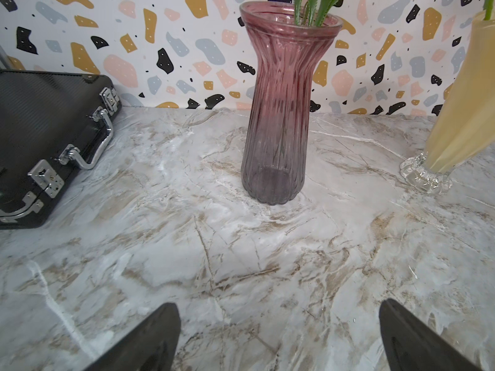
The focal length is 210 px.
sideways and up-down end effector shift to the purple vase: right 0.010 metres; up 0.113 metres
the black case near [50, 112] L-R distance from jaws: left 0.342 metres
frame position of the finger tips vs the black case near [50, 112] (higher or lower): lower
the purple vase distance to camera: 0.187 metres
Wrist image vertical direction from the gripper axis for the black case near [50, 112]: up
